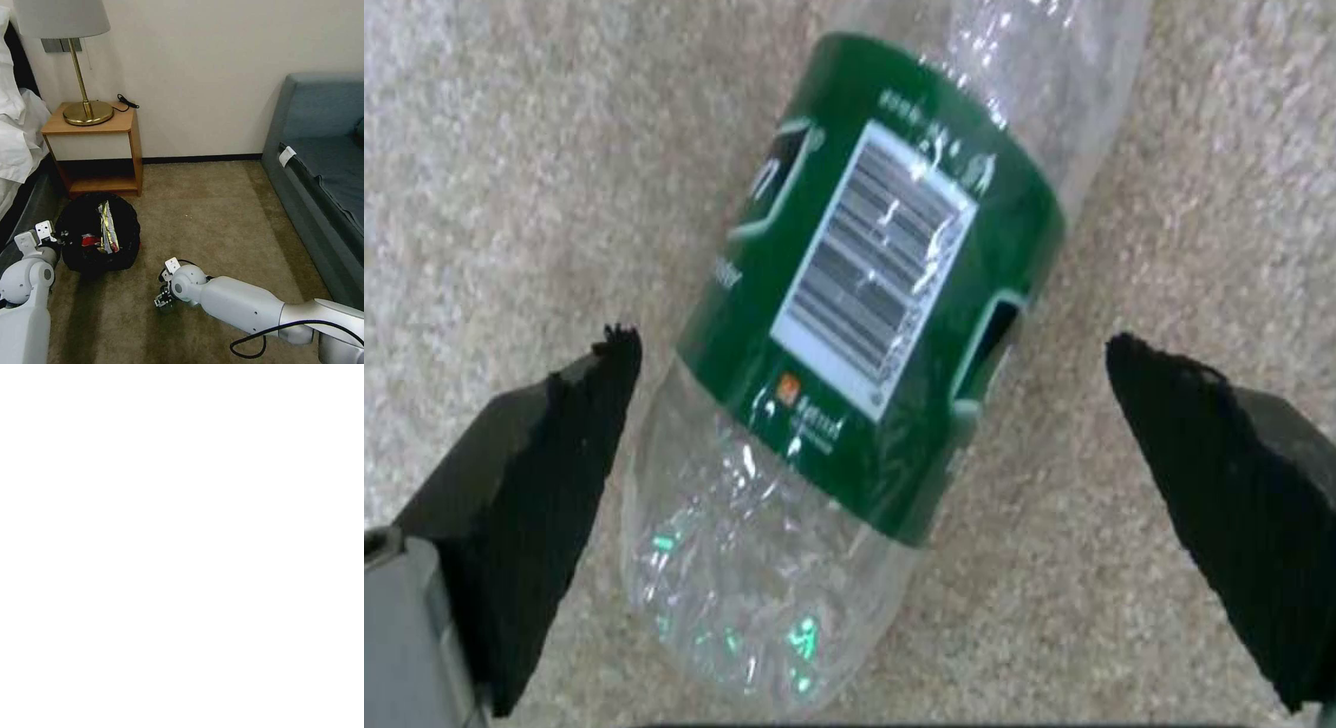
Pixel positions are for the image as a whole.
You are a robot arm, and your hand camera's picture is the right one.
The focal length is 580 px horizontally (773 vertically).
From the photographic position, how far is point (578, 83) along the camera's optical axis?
154 mm

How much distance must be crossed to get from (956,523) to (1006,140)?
90 mm

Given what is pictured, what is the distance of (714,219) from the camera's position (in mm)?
157

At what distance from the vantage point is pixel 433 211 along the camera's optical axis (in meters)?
0.158

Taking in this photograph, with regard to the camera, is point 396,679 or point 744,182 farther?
point 744,182

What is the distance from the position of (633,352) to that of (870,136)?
2.40 inches

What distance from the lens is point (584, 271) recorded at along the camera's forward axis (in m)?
0.159

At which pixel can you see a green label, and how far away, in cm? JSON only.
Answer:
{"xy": [879, 271], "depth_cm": 9.5}

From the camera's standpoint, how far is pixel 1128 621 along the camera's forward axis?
0.539 feet

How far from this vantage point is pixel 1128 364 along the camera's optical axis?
0.119 metres

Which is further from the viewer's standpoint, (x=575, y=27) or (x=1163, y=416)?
(x=575, y=27)

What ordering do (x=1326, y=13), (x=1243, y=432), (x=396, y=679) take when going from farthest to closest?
(x=1326, y=13), (x=1243, y=432), (x=396, y=679)

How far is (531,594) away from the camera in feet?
0.266

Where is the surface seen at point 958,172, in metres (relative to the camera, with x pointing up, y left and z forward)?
(0.024, -0.018, 0.095)

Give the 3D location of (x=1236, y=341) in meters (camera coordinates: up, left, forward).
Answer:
(0.005, -0.103, 0.157)

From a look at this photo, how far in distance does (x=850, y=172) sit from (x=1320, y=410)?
0.472 feet

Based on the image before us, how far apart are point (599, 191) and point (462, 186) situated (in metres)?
0.040

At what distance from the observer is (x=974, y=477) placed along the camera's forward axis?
0.530 feet
